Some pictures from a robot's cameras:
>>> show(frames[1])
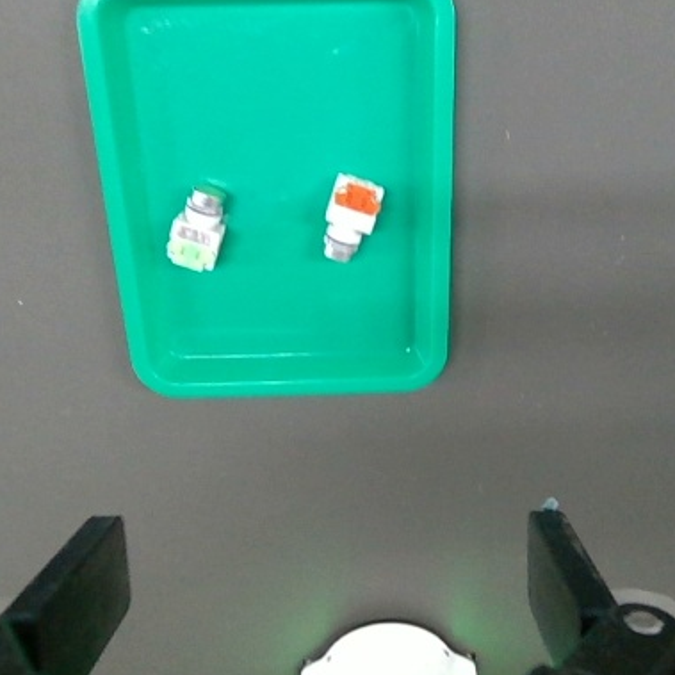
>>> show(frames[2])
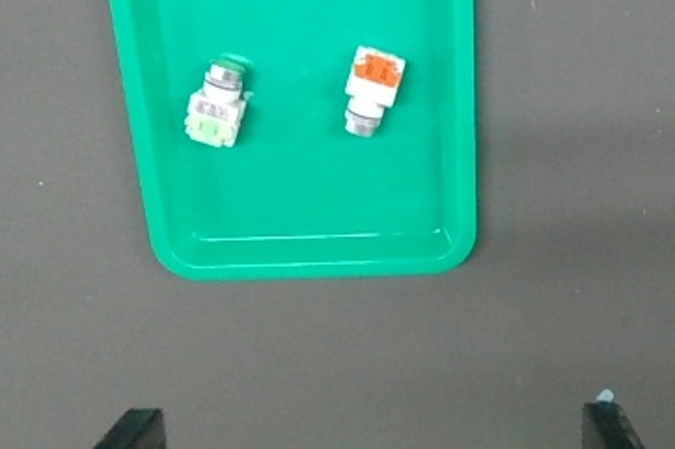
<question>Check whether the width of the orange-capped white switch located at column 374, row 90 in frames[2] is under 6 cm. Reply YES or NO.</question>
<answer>YES.</answer>
